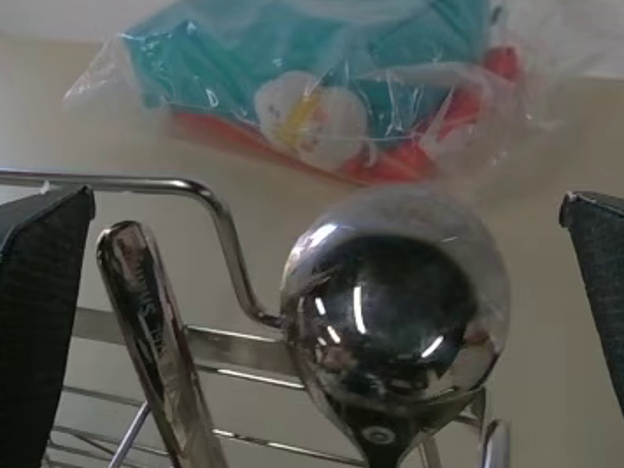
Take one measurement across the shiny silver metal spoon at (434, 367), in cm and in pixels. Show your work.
Actual size ≈ 3.1 cm
Edge pixels: (322, 409), (501, 343)
Apparent size = √((501 − 322)² + (409 − 343)²) = 191 px
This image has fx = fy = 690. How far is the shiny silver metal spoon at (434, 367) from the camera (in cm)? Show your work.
Depth = focal length × actual size ÷ apparent size = 690 × 3.1 ÷ 191 = 11.2 cm
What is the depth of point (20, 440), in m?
0.071
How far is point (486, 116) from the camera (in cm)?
43.4
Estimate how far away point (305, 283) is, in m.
0.112
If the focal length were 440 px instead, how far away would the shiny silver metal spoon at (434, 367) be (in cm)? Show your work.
Depth = focal length × actual size ÷ apparent size = 440 × 3.1 ÷ 191 = 7.1 cm
